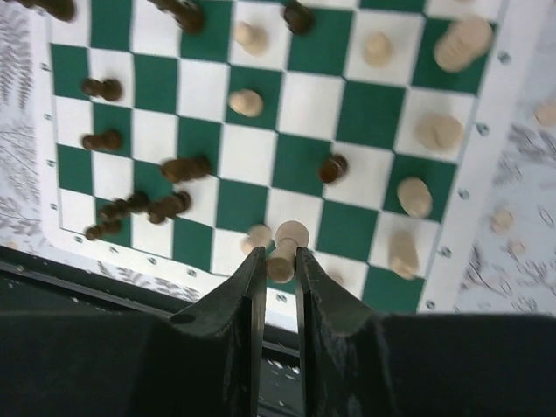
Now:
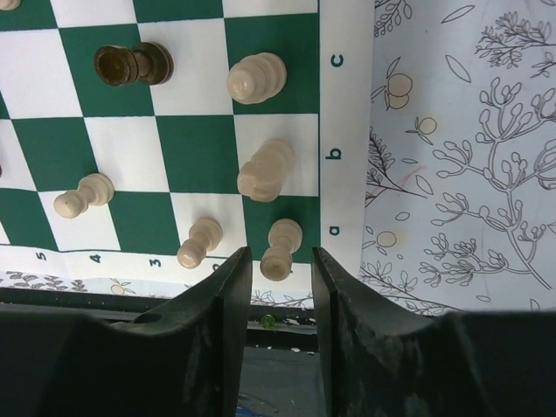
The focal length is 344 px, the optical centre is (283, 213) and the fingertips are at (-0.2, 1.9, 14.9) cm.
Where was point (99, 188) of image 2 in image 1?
[265, 237]
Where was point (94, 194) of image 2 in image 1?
[261, 241]
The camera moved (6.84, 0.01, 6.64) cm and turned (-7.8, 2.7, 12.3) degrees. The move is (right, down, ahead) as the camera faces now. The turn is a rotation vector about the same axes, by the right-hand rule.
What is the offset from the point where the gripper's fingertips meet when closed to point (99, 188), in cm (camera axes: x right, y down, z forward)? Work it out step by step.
In image 1: (265, 237)
Lens distortion: small
With the camera's turn undone = (265, 237) rotated by (7.8, -2.7, -12.3) degrees = (249, 195)
Parallax in x = 249 - 99 = 150 px
Pixels from centre = 249 - 283 = -34 px
Depth = (focal length * move right - pixels from centre * move ahead) / parallax = (344 * 6.84 - (-34) * 6.64) / 150 = (2352.96 - (-225.76)) / 150 = 2578.72 / 150 = 17.2 cm
Right of the camera = (x - centre x) * depth / focal length = (99 - 283) * 17.2 / 344 = -9.2 cm
Down from the camera = (y - centre y) * depth / focal length = (188 - 213) * 17.2 / 344 = -1.2 cm
Offset = (right, down, depth) - fingertips = (-9.2, -1.2, 17.2) - (-0.2, 1.9, 14.9) = (-9.0, -3.1, 2.3) cm
Between the fingers? no
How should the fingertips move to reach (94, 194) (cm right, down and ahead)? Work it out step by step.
In image 1: (261, 241)
Lens distortion: small
With the camera's turn undone = (261, 241) rotated by (7.8, -2.7, -12.3) degrees = (246, 200)
Parallax in x = 246 - 94 = 152 px
Pixels from centre = 246 - 283 = -37 px
Depth = (focal length * move right - pixels from centre * move ahead) / parallax = (344 * 6.84 - (-37) * 6.64) / 152 = (2352.96 - (-245.68)) / 152 = 2598.64 / 152 = 17.1 cm
Right of the camera = (x - centre x) * depth / focal length = (94 - 283) * 17.1 / 344 = -9.4 cm
Down from the camera = (y - centre y) * depth / focal length = (194 - 213) * 17.1 / 344 = -0.9 cm
Offset = (right, down, depth) - fingertips = (-9.4, -0.9, 17.1) - (-0.2, 1.9, 14.9) = (-9.2, -2.8, 2.2) cm
Between the fingers? no
